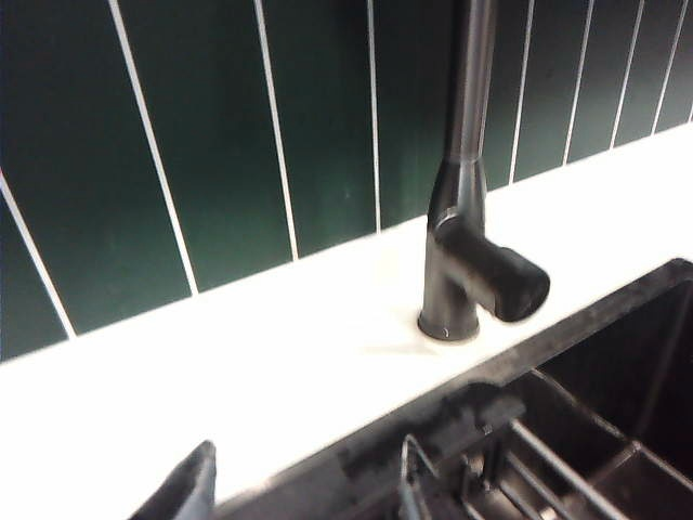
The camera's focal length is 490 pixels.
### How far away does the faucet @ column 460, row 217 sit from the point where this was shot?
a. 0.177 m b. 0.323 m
b. 0.323 m

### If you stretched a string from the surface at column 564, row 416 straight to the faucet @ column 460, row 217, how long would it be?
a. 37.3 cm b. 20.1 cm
b. 20.1 cm

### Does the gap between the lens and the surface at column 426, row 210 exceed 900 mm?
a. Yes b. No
b. No

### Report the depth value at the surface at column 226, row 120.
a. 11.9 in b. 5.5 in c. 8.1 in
a. 11.9 in

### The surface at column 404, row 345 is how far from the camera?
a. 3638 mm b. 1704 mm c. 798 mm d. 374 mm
d. 374 mm

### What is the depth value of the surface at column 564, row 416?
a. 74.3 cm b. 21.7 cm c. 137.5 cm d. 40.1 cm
d. 40.1 cm

